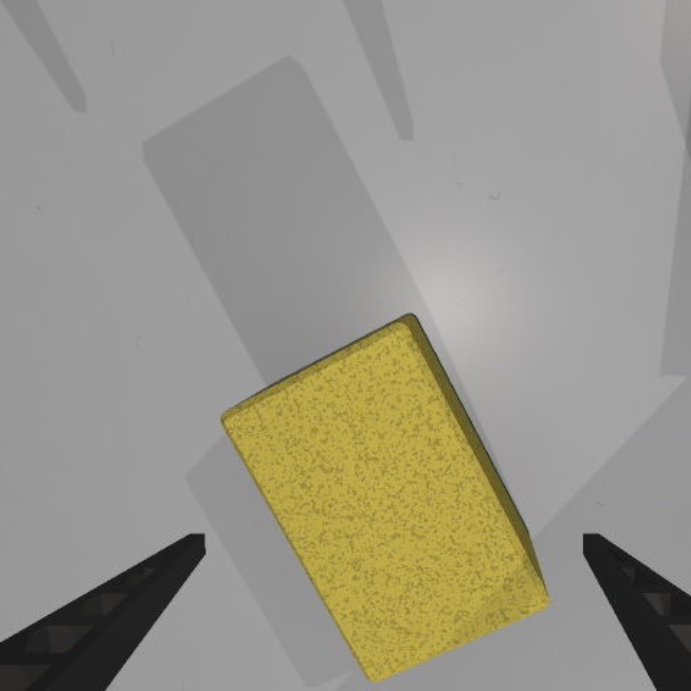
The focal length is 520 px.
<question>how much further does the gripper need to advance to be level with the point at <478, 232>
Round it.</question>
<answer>5 centimeters</answer>
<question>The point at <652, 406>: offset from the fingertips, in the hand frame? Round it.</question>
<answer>8 centimeters right, 2 centimeters up and 5 centimeters forward</answer>
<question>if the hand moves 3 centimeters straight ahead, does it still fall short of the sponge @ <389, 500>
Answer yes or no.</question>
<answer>no</answer>
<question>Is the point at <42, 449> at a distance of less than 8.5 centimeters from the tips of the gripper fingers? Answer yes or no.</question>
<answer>no</answer>
